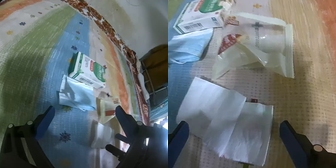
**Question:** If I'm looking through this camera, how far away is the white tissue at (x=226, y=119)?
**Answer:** 13.4 cm.

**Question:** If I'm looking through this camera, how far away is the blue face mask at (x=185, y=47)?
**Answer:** 16.0 cm.

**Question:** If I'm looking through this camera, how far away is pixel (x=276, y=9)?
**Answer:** 19.2 cm.

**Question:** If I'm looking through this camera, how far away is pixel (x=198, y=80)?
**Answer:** 14.3 cm.

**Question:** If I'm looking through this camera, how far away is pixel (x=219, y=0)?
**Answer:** 17.7 cm.

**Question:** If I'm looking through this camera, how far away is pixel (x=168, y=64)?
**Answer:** 17.8 cm.

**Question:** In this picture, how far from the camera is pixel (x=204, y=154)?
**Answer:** 11.9 cm.

